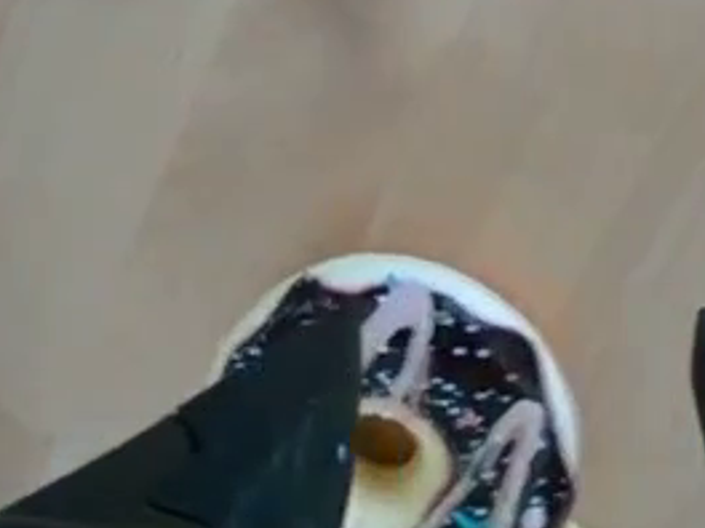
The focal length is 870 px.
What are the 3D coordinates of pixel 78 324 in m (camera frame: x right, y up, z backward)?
(-0.065, -0.014, -0.216)

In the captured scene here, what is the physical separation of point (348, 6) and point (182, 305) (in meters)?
0.080

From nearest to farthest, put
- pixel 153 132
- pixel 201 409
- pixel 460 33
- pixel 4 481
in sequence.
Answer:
1. pixel 201 409
2. pixel 460 33
3. pixel 153 132
4. pixel 4 481

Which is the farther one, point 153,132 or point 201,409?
point 153,132

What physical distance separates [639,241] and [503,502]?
0.061 m

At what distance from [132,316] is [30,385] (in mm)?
35

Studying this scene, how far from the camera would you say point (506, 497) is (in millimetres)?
174

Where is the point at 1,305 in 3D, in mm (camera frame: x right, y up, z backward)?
(-85, -10, -219)

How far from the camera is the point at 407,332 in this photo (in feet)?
0.549

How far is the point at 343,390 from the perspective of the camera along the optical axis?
0.092m

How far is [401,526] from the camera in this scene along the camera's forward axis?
180 millimetres

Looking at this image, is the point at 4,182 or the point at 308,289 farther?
the point at 4,182

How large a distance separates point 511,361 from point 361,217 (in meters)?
0.047

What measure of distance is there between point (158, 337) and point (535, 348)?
0.300ft

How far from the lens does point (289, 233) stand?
0.196 m

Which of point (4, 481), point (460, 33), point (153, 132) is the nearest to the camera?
point (460, 33)

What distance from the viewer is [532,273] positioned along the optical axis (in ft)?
0.615

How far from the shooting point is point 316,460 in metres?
0.084

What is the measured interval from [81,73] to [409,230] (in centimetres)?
8.1

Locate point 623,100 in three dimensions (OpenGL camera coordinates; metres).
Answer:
(0.055, 0.033, -0.170)

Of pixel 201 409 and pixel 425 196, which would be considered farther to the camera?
pixel 425 196

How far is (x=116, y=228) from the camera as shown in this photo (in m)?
0.205

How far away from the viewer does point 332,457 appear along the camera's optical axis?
9.1 centimetres
